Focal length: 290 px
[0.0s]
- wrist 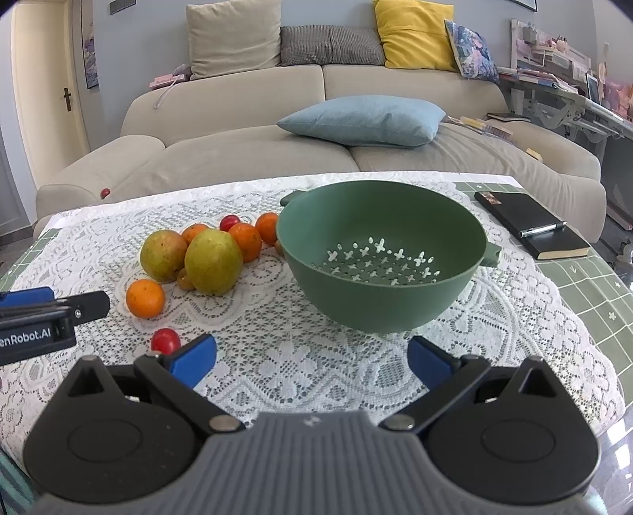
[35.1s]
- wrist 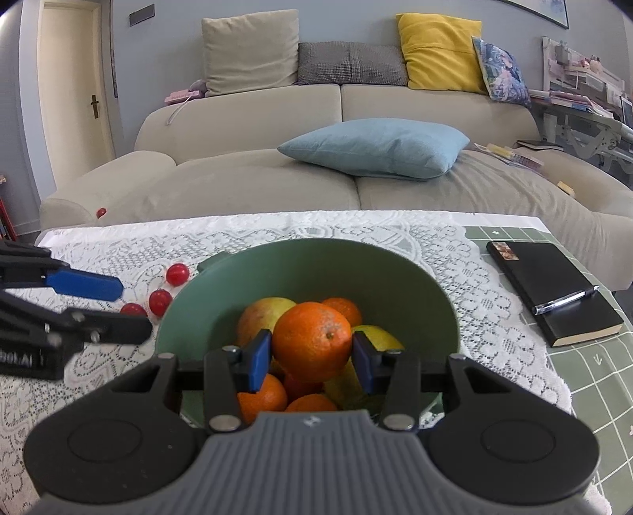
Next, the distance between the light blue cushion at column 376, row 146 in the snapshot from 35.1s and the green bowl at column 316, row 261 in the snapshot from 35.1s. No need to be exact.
0.49 m
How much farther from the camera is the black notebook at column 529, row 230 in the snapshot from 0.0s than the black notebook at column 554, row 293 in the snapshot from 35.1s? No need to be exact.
0.08 m
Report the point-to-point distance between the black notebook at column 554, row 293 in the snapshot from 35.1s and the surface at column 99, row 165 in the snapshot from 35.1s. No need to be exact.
3.31 m
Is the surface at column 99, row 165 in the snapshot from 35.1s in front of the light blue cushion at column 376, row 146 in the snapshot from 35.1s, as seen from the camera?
no
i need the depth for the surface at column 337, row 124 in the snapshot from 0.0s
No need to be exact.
0.76 m
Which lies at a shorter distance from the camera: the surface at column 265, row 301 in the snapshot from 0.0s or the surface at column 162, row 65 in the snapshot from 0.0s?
the surface at column 265, row 301 in the snapshot from 0.0s
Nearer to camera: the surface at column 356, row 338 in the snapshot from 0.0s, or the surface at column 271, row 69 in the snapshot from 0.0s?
the surface at column 356, row 338 in the snapshot from 0.0s
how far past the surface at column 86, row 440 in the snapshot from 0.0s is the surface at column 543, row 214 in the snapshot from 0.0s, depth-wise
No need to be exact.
0.38 m
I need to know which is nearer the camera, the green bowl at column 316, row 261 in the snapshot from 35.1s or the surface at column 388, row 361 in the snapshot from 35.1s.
the surface at column 388, row 361 in the snapshot from 35.1s
